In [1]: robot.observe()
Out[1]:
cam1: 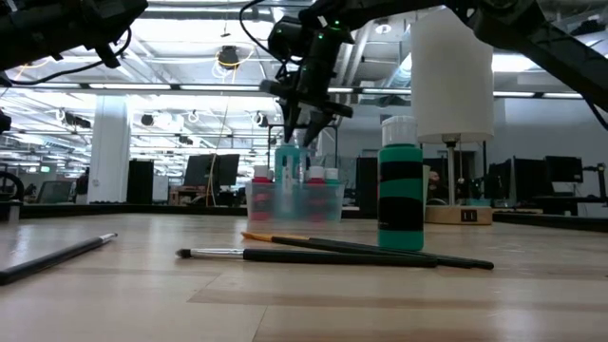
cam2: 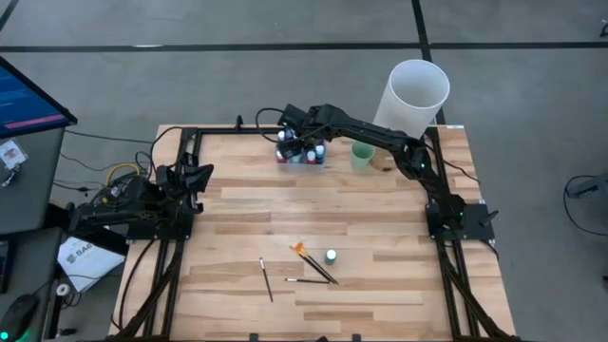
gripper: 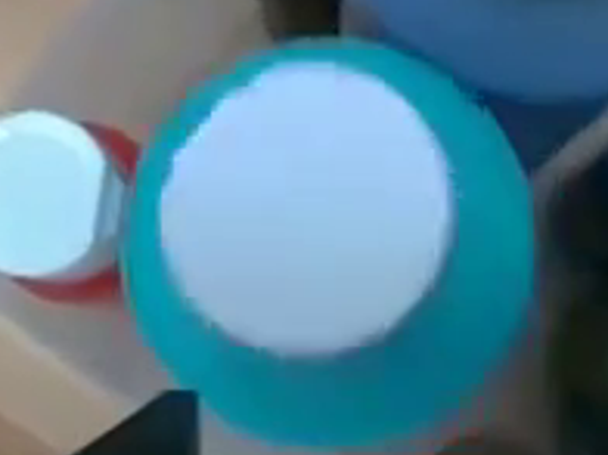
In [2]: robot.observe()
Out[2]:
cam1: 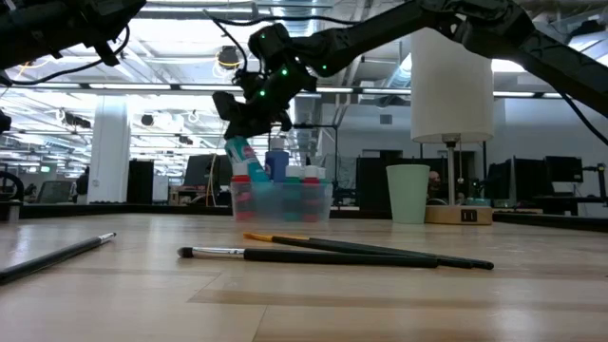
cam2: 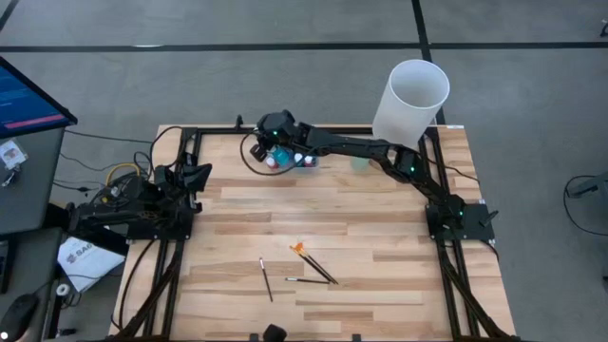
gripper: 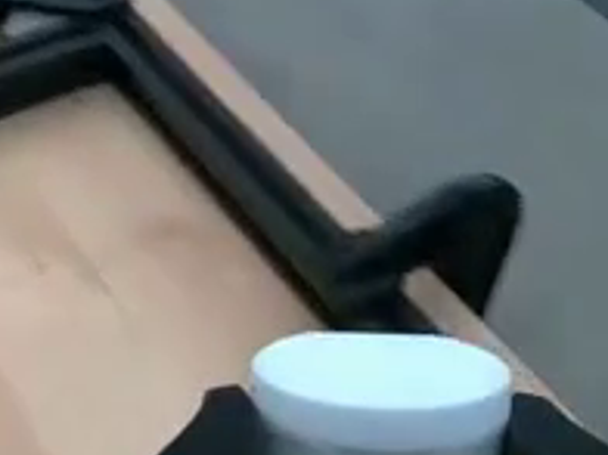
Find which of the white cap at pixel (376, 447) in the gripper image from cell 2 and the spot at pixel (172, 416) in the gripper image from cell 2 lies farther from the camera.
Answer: The spot at pixel (172, 416) in the gripper image from cell 2.
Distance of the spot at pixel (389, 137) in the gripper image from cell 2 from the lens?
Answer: 66.7 inches.
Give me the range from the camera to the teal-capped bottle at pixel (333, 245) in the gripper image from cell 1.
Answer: 3.7 inches.
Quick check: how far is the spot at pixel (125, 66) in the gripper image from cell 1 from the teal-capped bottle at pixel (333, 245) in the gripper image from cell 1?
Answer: 7.4 inches.
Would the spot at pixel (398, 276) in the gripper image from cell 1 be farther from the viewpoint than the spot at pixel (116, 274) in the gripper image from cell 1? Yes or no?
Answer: No.
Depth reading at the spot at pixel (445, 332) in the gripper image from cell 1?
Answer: 4.2 inches.
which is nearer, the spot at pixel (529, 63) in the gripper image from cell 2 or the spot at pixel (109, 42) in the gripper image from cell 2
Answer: The spot at pixel (109, 42) in the gripper image from cell 2.
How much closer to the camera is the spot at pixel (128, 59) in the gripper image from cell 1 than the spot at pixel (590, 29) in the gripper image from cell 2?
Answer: 66.6 inches.
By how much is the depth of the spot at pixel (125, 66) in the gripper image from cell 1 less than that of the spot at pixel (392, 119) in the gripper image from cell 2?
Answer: 57.7 inches.
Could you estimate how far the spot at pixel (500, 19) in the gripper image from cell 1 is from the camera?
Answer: 4.7 inches.
